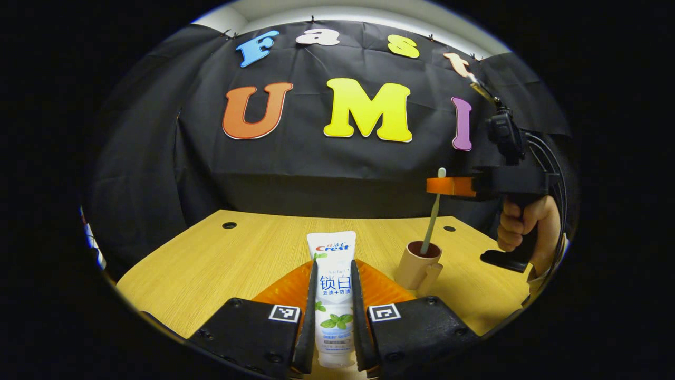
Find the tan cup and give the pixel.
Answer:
(415,268)

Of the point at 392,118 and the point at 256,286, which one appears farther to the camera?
the point at 392,118

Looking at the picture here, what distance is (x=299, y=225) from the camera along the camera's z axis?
555mm

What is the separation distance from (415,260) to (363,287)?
0.198m

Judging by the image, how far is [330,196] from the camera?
0.640 metres

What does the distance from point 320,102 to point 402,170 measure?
1.486 ft

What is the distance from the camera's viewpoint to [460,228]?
563 mm

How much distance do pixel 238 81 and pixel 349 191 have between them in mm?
772

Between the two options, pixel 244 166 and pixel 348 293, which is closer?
pixel 348 293

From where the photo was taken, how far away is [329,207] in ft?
2.136

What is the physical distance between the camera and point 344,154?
0.618 meters

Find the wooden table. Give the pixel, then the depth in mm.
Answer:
(237, 264), 295 mm

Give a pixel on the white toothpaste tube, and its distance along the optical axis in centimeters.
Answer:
(334, 295), 9.3 centimeters

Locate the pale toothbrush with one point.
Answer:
[433,214]

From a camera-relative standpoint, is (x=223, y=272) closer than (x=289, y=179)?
Yes

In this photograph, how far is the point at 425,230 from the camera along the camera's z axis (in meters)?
0.551

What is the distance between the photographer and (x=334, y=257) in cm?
13.6

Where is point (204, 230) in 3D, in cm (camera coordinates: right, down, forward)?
(-42.4, 14.0, 39.8)

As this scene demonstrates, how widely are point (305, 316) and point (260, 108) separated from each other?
28.08 inches

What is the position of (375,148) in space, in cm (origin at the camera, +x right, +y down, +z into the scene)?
(15.1, -19.5, 62.2)

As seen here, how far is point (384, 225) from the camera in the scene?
59.2 centimetres
